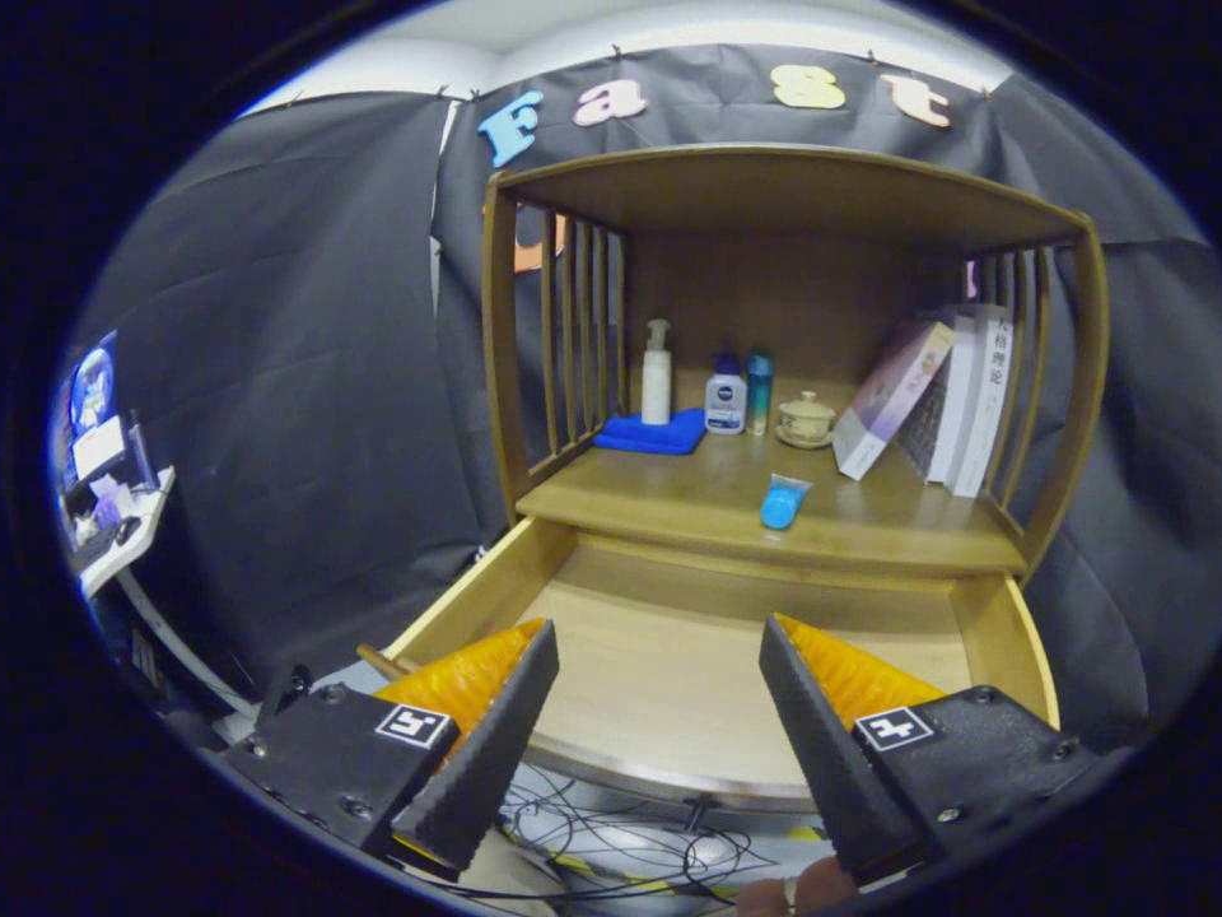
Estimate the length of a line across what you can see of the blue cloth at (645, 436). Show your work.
Real span ≈ 15.7 cm
Opposite edges: (595, 442), (702, 430)
Apparent span = √((702 − 595)² + (442 − 430)²) = 108 px
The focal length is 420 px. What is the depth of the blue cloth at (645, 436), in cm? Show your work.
Distance = focal length × real span ÷ apparent span = 420 × 15.7 ÷ 108 = 61.1 cm
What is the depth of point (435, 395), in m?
1.039
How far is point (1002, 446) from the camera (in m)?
0.378
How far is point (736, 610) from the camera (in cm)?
43.6
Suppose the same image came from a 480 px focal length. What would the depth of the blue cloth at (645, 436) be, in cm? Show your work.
Distance = focal length × real span ÷ apparent span = 480 × 15.7 ÷ 108 = 69.8 cm
